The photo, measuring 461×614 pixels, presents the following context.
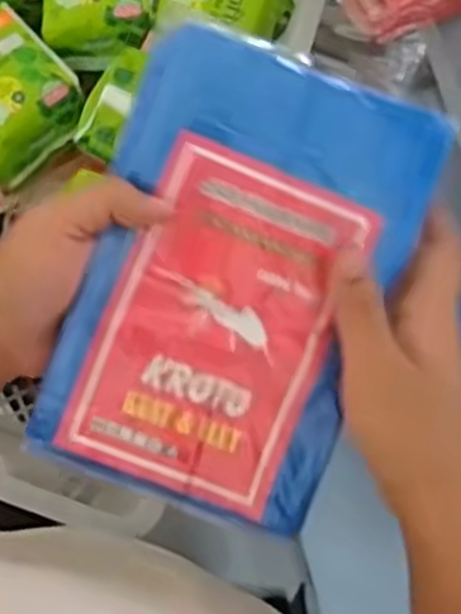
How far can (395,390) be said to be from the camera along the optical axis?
38.2 centimetres

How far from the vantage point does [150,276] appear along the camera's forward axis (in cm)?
38.6

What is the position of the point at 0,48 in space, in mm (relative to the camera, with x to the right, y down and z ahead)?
(-181, -202, 653)

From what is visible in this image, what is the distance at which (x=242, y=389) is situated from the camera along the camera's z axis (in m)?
0.395

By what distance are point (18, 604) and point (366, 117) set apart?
0.245m

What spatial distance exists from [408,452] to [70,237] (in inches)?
6.72

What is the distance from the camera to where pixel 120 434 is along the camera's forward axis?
38.7cm

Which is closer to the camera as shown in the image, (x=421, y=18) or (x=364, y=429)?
(x=364, y=429)

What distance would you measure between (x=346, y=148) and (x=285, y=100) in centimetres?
3.5

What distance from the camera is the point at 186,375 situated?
0.391m

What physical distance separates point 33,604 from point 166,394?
103mm

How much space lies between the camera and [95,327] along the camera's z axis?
15.06 inches

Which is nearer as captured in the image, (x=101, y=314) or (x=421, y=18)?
(x=101, y=314)

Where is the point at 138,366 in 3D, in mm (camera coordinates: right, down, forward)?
(-41, 26, 387)

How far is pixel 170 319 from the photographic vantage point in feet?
1.275

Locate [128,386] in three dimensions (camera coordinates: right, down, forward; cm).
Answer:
(-4.5, 3.4, 38.7)

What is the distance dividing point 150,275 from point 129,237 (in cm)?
1.9

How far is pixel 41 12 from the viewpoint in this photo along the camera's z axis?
67.8 cm

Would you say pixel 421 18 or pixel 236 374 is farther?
pixel 421 18

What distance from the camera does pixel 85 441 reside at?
1.251 ft

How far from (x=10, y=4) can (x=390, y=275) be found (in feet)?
1.456
